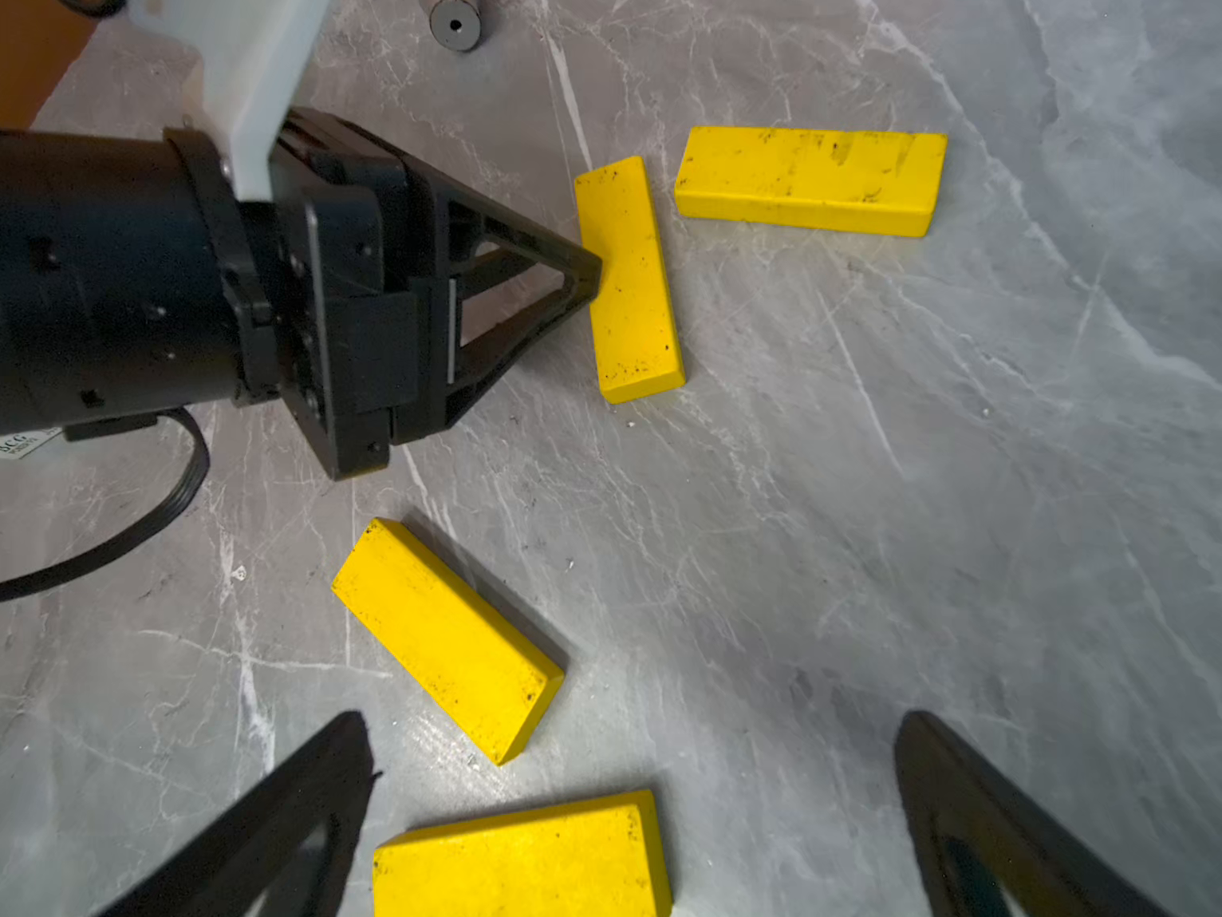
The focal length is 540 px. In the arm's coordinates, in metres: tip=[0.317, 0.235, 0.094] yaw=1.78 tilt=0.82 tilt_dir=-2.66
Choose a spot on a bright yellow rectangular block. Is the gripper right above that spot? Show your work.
Bright yellow rectangular block: at (565, 863)
Going straight down, the gripper lands at: (706, 690)
Gap right in the image ≈ -0.041 m
Gap up in the image ≈ -0.043 m
Image right, in the arm's axes = (cos(yaw), sin(yaw)) = (cos(1.78), sin(1.78)) = (-0.208, 0.978)
Image up, in the arm's axes = (-sin(yaw), cos(yaw)) = (-0.978, -0.208)
Move = gap right × image right + gap up × image up = -0.041 × (-0.208, 0.978) + (-0.043) × (-0.978, -0.208) = (0.051, -0.031) m
Goal = tip + move = (0.317, 0.235) + (0.051, -0.031) = (0.368, 0.204) m
Length of the move = √(0.051² + (-0.031)²) = 0.060 m
Lined up (within 0.02 m)? 0.060 ≥ 0.02, so no
